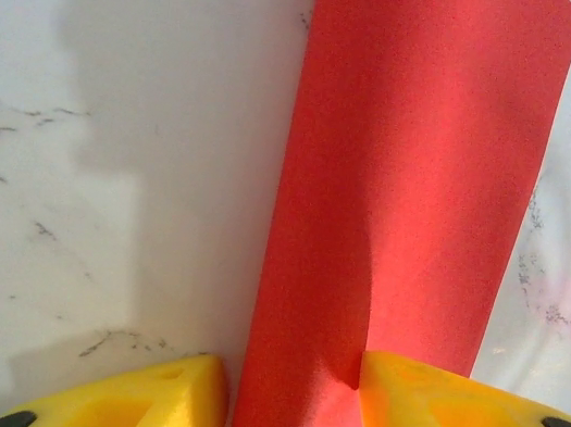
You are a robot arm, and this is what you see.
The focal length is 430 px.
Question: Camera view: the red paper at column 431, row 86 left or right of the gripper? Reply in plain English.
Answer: To center on the red paper at column 431, row 86, the arm must translate right.

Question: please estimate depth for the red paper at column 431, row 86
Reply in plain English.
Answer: The scene depth at the red paper at column 431, row 86 is 91 millimeters.

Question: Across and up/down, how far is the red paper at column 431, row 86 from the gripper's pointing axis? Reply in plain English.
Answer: The sideways and vertical offset from the gripper's axis to the red paper at column 431, row 86 is 30 millimeters right and 56 millimeters up.

